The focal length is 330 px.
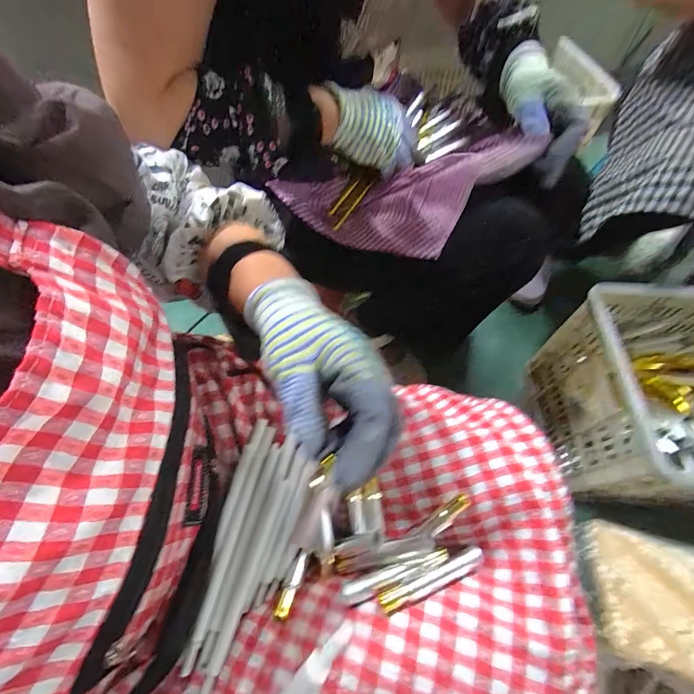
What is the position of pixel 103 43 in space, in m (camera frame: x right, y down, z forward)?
(-0.220, -0.274, 0.303)

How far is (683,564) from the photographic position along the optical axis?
1.165ft

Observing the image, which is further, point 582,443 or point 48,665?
point 582,443

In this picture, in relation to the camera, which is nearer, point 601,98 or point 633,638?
point 633,638

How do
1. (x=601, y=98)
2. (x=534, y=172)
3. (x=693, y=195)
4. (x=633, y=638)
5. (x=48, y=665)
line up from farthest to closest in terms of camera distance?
(x=601, y=98)
(x=693, y=195)
(x=534, y=172)
(x=633, y=638)
(x=48, y=665)

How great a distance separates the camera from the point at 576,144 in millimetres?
379

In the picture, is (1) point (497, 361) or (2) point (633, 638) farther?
(1) point (497, 361)

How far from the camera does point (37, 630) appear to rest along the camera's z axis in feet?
0.472

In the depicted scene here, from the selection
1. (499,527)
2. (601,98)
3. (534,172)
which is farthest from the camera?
(601,98)

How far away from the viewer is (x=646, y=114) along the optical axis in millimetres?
635

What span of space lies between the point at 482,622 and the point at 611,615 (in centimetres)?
17.9

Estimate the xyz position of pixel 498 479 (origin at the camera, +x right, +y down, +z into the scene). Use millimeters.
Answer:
(123, 108, 273)

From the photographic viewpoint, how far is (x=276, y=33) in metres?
0.356

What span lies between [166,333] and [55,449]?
9.8cm

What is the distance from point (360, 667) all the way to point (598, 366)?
21.47 inches

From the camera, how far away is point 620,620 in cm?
30.9

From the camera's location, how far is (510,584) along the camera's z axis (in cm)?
25.8

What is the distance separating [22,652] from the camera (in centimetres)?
14.1

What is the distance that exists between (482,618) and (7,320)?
1.110 ft

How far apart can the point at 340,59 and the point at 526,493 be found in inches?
19.32

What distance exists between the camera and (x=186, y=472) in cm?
22.9

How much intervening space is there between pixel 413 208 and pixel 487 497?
0.327m

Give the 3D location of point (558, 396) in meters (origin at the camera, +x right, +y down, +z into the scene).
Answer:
(0.405, 0.094, 0.643)
